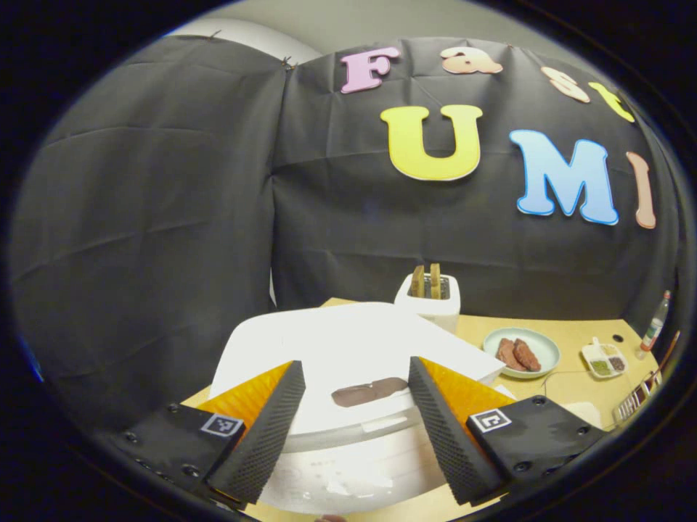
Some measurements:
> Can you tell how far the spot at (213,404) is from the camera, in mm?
Its depth is about 78 mm.
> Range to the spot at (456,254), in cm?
Around 66.8 cm.
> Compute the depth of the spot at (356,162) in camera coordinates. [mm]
I'd say 766 mm.
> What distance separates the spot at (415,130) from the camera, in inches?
Its depth is about 25.5 in.
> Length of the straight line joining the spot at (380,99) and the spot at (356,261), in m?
Roughly 0.727 m.
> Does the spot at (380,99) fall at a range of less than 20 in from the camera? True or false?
False.
